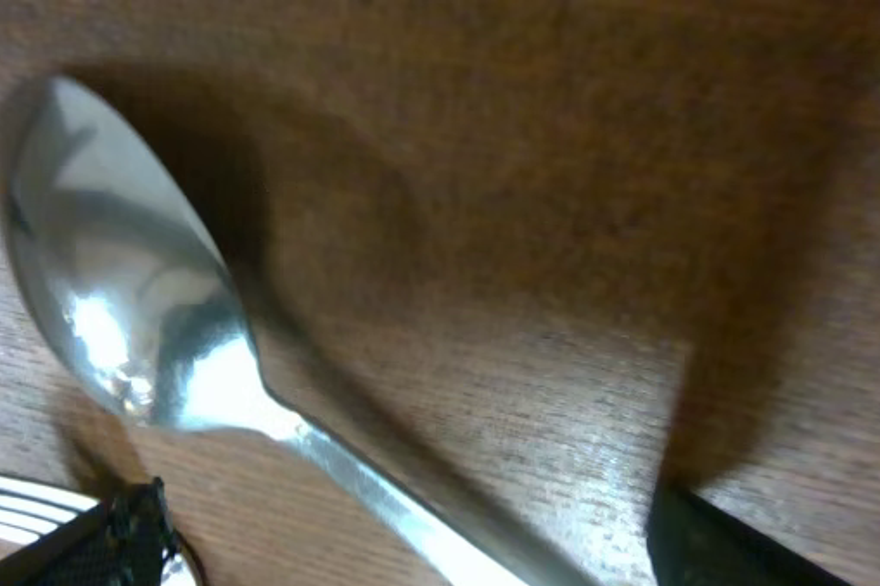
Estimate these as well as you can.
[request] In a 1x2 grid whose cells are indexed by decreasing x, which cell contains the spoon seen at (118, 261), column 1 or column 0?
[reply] column 1
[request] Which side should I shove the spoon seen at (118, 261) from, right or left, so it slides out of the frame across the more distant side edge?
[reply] left
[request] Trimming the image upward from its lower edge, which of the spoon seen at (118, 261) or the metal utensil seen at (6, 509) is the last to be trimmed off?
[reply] the spoon
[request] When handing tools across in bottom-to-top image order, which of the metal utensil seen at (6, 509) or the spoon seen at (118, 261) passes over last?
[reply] the spoon
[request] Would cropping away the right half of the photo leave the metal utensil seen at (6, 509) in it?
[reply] yes
